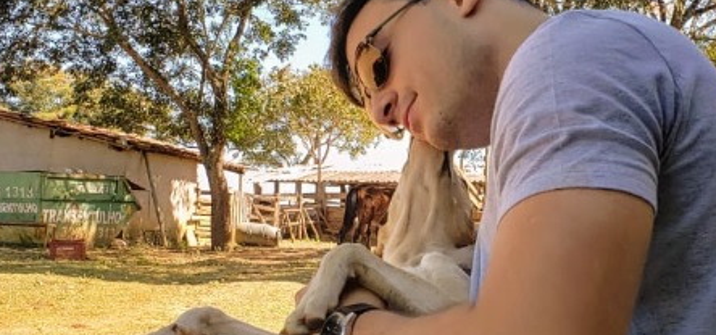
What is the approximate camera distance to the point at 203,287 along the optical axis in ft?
51.1

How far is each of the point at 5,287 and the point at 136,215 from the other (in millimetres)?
11558

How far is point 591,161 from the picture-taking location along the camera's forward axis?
3.47ft

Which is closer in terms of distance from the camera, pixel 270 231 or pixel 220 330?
pixel 220 330

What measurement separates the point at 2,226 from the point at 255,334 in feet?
65.9

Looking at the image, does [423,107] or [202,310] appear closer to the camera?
[423,107]

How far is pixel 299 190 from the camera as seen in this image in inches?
1406

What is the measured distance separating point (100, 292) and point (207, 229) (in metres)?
14.8

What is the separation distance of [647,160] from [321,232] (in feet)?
108

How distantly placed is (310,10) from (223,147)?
3682 millimetres

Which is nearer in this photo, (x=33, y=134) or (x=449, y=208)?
(x=449, y=208)

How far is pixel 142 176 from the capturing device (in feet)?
84.0

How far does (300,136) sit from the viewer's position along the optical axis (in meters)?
40.5

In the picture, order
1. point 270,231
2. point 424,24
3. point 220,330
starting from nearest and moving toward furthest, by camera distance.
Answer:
point 424,24 < point 220,330 < point 270,231

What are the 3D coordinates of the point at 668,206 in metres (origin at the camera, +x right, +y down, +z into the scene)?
(0.38, 0.05, 1.23)

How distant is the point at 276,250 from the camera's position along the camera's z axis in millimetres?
25440

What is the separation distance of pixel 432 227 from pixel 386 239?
0.54 feet

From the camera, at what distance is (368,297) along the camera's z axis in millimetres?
1804

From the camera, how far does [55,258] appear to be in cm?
1839

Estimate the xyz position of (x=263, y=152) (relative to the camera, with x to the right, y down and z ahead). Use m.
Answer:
(-3.68, -0.60, 40.16)

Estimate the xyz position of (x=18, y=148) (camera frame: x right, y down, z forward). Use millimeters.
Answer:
(-7607, -423, 23395)

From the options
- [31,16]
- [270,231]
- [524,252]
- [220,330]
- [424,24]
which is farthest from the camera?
[270,231]

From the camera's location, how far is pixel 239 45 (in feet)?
72.1
